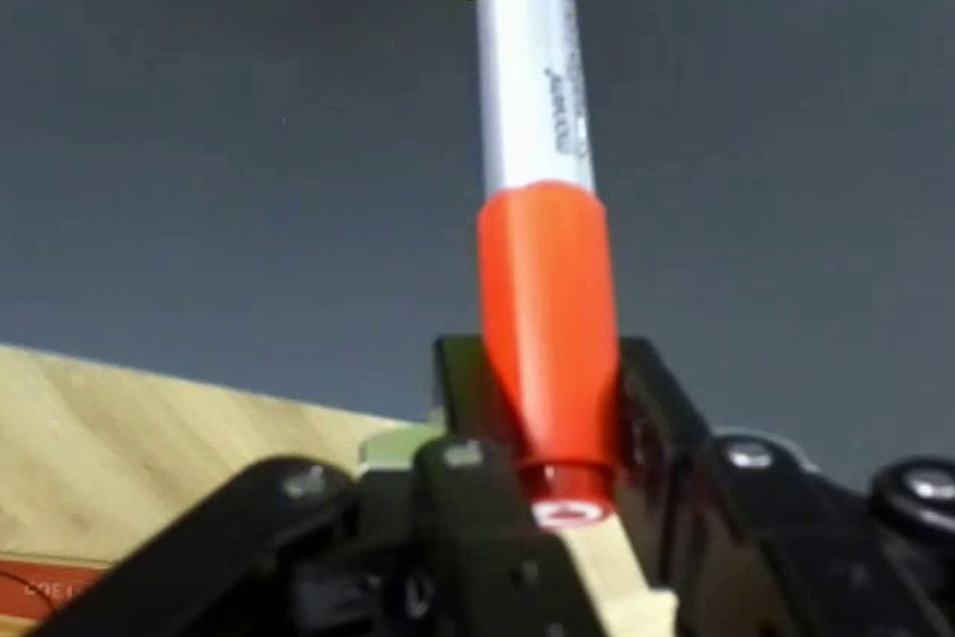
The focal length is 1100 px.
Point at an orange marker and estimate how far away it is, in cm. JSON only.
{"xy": [549, 325], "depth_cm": 15.7}
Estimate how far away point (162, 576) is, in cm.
10.4
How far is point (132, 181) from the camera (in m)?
0.395
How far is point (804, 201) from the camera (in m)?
0.463
